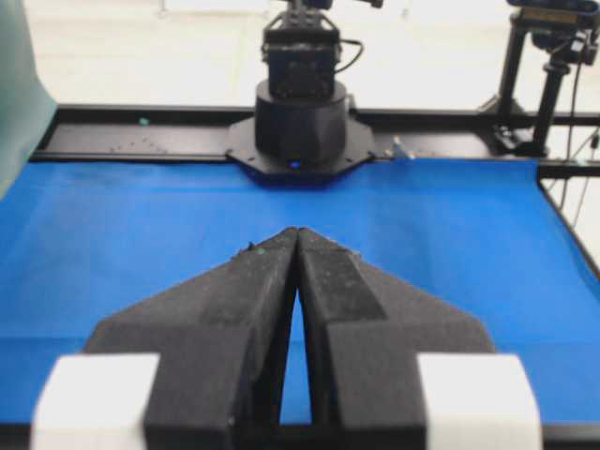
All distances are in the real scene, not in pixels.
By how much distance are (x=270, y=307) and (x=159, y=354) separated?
0.108 feet

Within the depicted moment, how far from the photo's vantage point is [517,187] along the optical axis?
0.76 m

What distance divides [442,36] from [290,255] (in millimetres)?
3658

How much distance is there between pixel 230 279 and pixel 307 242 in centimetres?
3.5

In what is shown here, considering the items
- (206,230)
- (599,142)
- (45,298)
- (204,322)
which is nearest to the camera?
(204,322)

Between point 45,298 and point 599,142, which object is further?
point 599,142

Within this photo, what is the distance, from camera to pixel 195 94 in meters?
2.88

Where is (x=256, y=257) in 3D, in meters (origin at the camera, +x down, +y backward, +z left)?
(0.008, -0.133, 0.007)

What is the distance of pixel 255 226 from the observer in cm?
67.7

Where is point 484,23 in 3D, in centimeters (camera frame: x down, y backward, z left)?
(-125.1, -376.2, -123.0)

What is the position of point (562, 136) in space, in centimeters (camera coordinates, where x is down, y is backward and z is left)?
(-12.8, -89.3, -40.9)

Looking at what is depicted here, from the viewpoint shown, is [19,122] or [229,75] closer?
[19,122]

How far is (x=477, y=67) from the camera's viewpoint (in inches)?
120.61

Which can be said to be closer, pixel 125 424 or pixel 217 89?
pixel 125 424

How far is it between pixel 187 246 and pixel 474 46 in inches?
122.79

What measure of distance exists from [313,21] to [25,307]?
0.47m

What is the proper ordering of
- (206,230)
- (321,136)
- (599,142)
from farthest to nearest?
(599,142)
(321,136)
(206,230)

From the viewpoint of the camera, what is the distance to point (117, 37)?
3.66m

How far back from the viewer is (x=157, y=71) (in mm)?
3135

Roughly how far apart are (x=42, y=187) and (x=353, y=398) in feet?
2.41

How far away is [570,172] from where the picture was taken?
78.4 centimetres

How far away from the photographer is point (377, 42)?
11.149 feet

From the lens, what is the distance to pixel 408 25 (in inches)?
145.86
